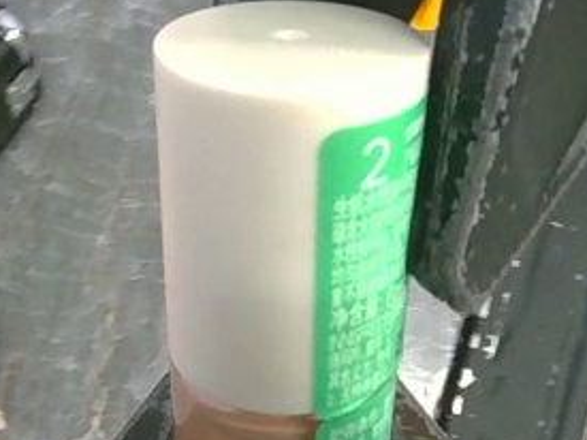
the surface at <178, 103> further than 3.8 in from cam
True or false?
False.

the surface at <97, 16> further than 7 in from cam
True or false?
True.

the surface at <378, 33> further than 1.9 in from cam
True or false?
True.

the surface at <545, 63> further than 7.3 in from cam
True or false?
False.

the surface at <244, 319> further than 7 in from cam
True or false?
False.

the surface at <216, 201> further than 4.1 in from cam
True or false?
False.

